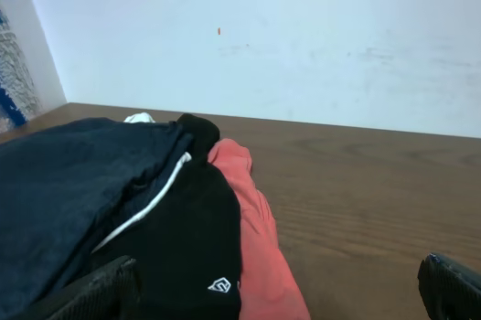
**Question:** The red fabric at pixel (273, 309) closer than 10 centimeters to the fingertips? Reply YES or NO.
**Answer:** NO

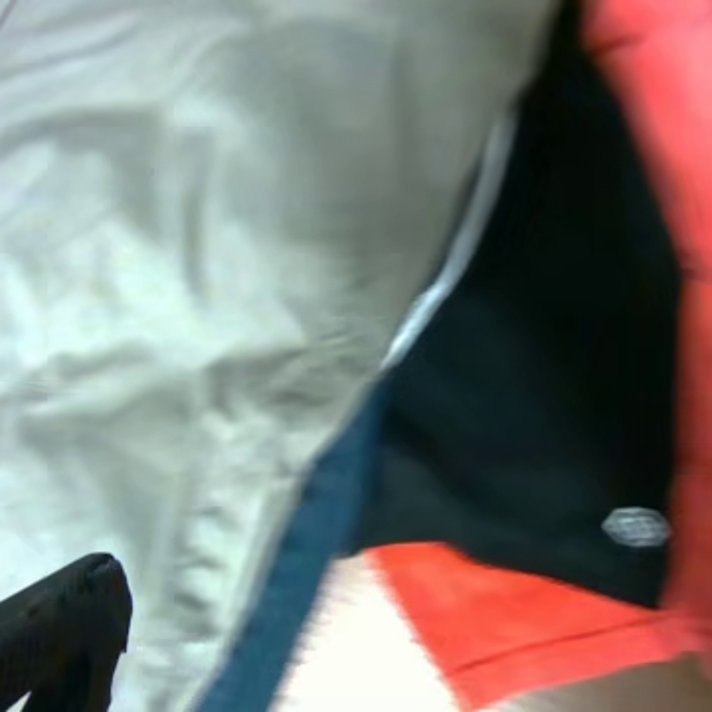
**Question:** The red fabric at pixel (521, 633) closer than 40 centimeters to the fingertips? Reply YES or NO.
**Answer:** YES

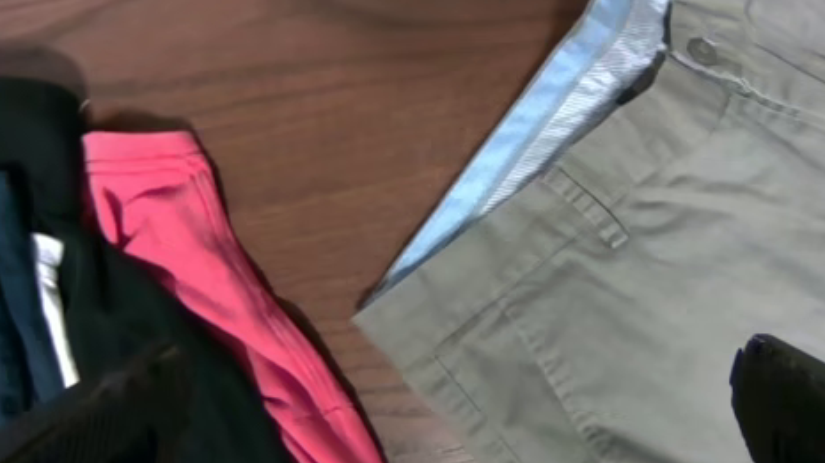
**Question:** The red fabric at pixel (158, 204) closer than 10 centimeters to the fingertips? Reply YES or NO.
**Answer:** NO

